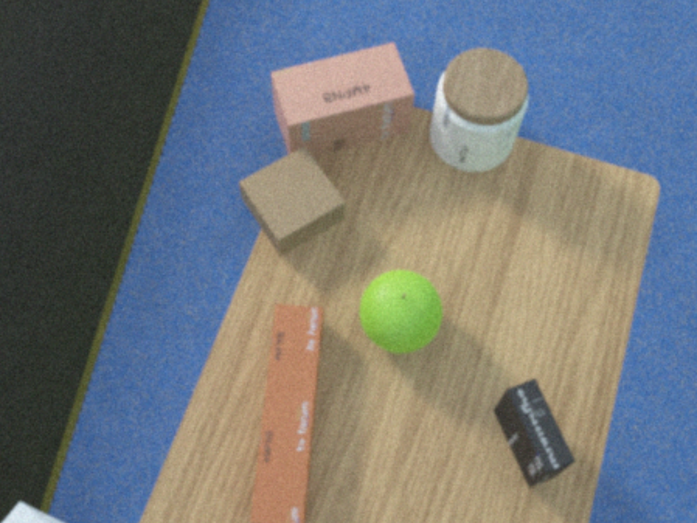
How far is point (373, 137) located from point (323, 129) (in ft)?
0.218

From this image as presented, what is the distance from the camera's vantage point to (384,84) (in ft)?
2.924

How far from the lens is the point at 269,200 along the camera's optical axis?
0.878 m

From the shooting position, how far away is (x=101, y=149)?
4.695 feet

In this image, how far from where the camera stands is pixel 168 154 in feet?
3.085

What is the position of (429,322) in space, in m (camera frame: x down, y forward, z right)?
(0.053, 0.814, 0.071)

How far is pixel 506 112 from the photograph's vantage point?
0.847 m

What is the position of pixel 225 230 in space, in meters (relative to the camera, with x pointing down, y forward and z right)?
(-0.031, 0.908, -0.121)

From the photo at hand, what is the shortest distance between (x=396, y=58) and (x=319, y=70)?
78mm

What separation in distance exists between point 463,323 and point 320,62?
0.290 meters

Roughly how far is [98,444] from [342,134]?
37.3 centimetres

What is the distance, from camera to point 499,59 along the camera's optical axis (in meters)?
0.869

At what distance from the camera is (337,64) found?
2.951 ft

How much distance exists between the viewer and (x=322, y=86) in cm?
88.9

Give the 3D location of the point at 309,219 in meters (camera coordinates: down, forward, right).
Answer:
(-0.040, 0.872, -0.037)

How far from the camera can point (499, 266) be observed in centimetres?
89.8
